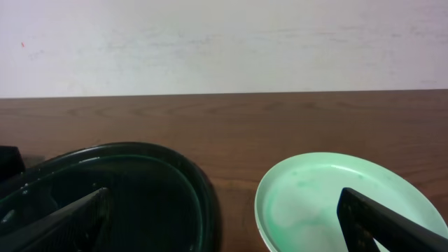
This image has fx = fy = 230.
Question: Tell the distance of the fingers tips to the plate at [302, 184].
[A] 236 mm
[B] 160 mm
Answer: A

